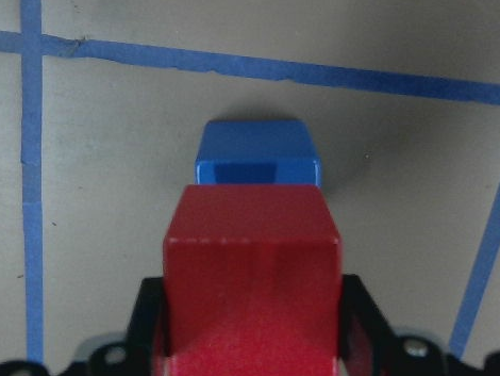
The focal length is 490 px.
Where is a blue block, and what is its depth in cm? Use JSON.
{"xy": [256, 154], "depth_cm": 20.0}
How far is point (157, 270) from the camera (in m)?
0.27
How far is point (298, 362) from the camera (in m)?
0.14
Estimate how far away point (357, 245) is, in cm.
25.8
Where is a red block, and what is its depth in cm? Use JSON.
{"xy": [251, 275], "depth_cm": 14.2}
